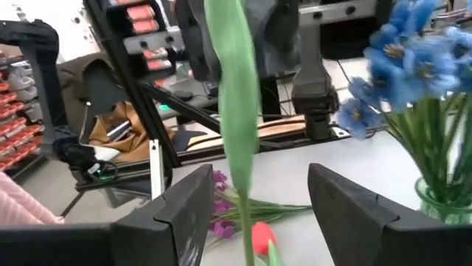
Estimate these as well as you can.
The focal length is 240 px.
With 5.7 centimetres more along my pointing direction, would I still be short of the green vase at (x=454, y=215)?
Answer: Yes.
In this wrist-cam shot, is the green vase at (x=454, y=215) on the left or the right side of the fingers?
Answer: Right.
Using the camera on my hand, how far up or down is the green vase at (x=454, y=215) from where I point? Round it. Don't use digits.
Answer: Down by nine centimetres.
